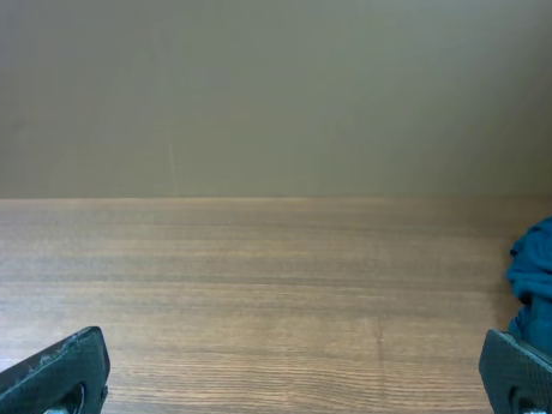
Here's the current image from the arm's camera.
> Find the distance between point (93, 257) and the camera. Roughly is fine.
around 20 inches
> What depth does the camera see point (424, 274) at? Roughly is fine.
around 17 inches
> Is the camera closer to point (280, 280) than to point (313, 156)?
yes
